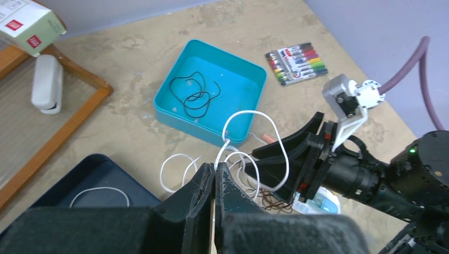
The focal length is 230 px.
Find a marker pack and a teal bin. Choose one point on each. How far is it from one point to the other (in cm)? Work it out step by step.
Marker pack: pixel (295, 62), depth ≈ 57.3 cm
Teal bin: pixel (233, 75), depth ≈ 53.3 cm
Offset in the image plane ≈ 16.3 cm
Depth offset = 57.3 − 53.3 = 4.0 cm
Straight-line distance = √(offset in the image plane² + depth offset²) = √(16.3² + 4.0²) = 16.8 cm
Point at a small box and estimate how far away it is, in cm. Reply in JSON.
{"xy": [32, 26], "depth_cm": 26.5}
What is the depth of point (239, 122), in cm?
49.0
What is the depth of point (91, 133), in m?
0.421
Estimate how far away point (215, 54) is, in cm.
50.1
